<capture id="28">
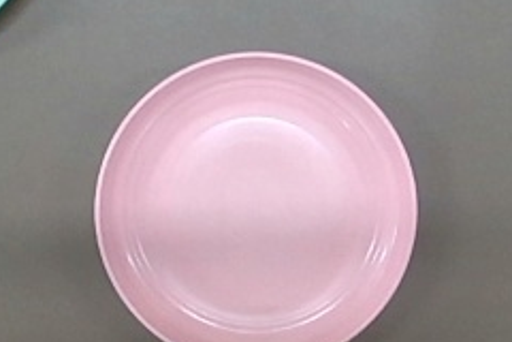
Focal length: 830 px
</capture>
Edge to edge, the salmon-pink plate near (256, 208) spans 20 centimetres.
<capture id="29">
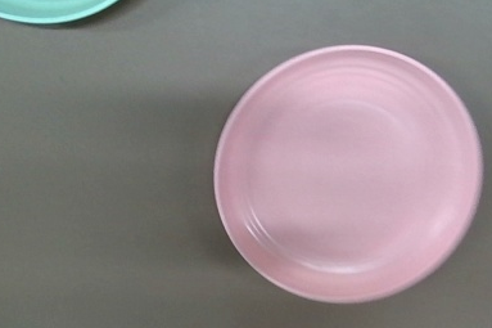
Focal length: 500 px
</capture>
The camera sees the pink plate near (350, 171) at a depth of 39 centimetres.
